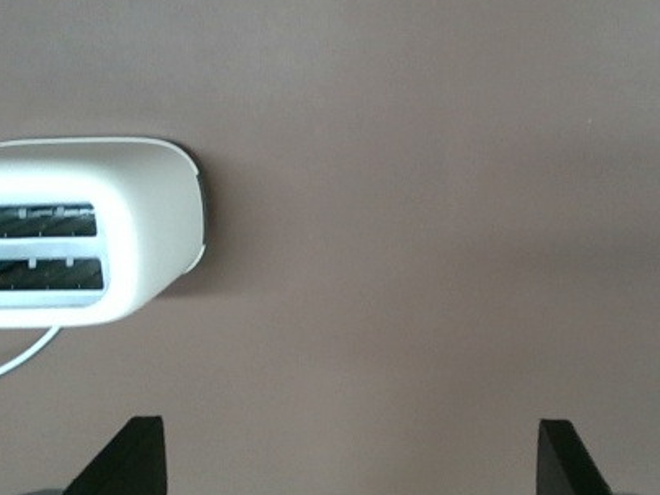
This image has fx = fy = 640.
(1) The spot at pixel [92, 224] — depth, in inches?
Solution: The camera is 19.6 inches from the spot at pixel [92, 224].
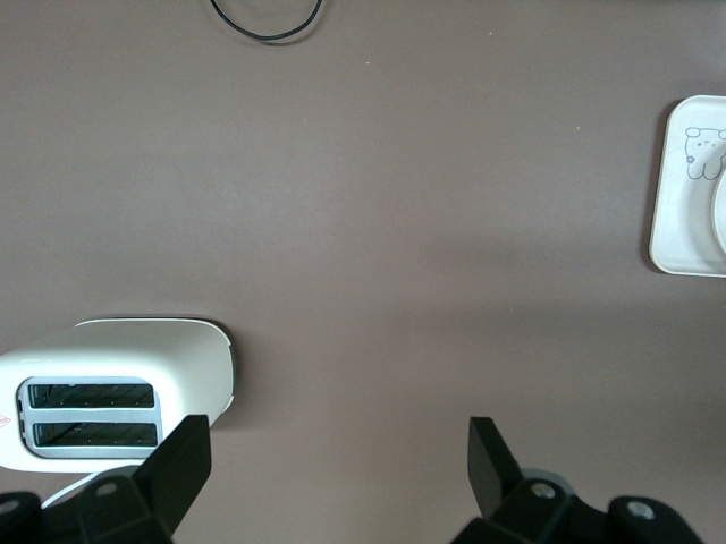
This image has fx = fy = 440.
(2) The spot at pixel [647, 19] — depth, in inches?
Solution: The camera is 21.0 inches from the spot at pixel [647, 19].
